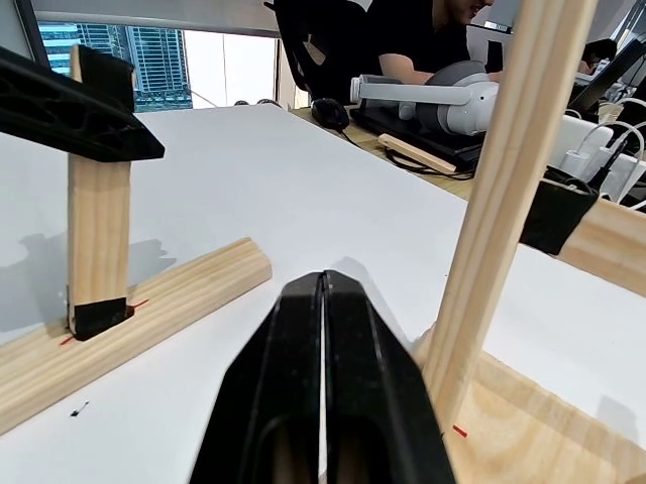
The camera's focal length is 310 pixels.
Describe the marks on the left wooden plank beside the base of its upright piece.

Short red lines

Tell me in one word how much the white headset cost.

Unknown

What's the depth to the point at (555, 420)? Roughly is fine. Spell it out.

One hundred sixty-five millimetres

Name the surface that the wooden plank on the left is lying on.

The white tabletop

What depth does the camera see the short pale wooden crossbar located at (97, 236) at? Roughly is fine. Spell it out.

One hundred sixty-two millimetres

Of the point at (71, 178) and the point at (175, 322), which lies nearer to the camera?

The point at (71, 178)

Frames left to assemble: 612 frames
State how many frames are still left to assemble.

612 frames

